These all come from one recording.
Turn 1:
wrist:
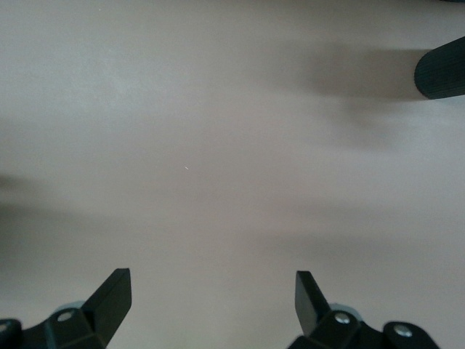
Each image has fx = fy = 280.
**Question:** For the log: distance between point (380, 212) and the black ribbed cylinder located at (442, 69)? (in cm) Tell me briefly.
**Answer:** Close to 28.3 cm.

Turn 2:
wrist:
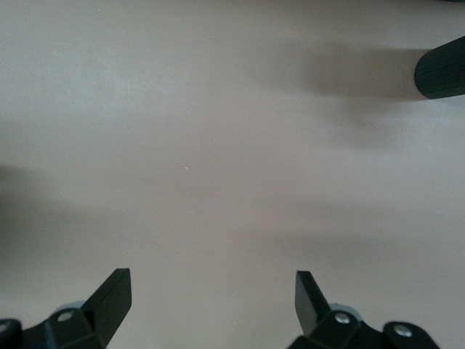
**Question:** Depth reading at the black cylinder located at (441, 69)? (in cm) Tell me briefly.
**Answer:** 45.6 cm or so.

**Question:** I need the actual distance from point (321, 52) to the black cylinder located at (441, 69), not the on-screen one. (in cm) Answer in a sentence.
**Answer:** That's roughly 19.8 cm.

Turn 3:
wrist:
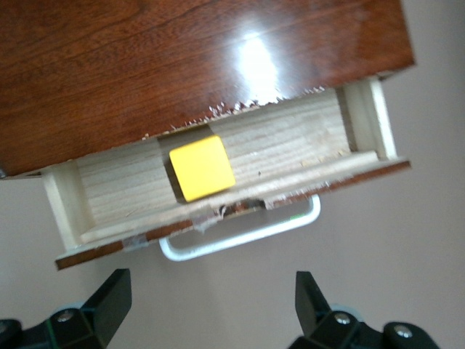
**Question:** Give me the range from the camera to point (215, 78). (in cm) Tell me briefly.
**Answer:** 21.9 cm.

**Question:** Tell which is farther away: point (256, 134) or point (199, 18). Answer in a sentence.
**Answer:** My answer is point (256, 134).

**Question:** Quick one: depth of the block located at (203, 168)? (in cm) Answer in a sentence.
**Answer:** The block located at (203, 168) sits about 25.8 cm away.

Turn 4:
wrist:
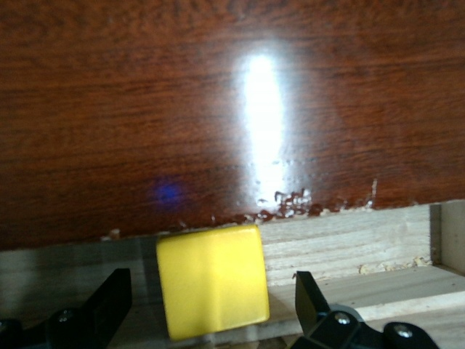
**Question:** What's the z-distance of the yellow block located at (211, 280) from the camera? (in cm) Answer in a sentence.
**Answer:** It's 13.1 cm away.

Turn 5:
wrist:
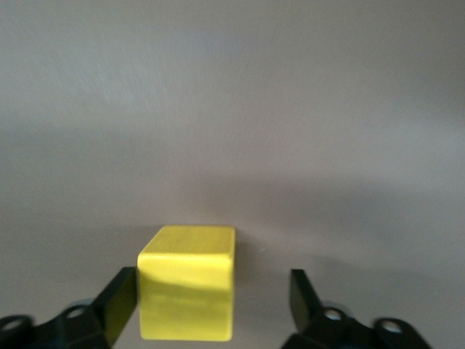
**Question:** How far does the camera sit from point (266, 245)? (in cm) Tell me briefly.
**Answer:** Approximately 19.0 cm.

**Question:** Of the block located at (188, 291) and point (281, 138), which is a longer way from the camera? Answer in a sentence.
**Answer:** The more distant is point (281, 138).

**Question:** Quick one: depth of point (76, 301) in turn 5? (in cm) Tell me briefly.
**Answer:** 19.9 cm from the camera.

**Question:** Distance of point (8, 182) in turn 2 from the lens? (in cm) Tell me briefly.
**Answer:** Estimated at 56.2 cm.

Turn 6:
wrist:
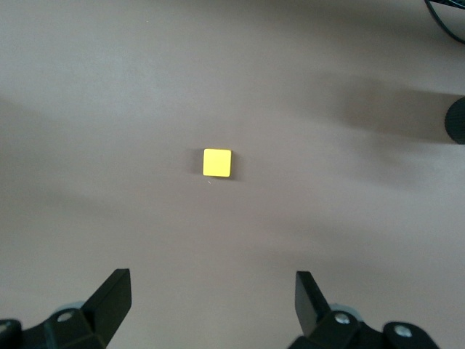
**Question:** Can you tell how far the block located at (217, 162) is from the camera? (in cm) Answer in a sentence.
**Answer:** The depth is 50.9 cm.

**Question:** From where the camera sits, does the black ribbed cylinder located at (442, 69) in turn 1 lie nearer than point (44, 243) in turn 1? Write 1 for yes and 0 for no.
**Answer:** 1

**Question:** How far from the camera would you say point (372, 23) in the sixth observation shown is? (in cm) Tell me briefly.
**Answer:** Looks like 52.5 cm.

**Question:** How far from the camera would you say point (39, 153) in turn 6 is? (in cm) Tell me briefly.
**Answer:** 56.8 cm, roughly.

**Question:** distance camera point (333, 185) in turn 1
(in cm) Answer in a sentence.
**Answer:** It's 57.3 cm away.

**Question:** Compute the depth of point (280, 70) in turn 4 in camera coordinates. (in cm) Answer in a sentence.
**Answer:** The camera is 9.6 cm from point (280, 70) in turn 4.

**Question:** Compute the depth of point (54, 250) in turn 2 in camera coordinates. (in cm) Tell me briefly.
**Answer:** 58.7 cm, roughly.

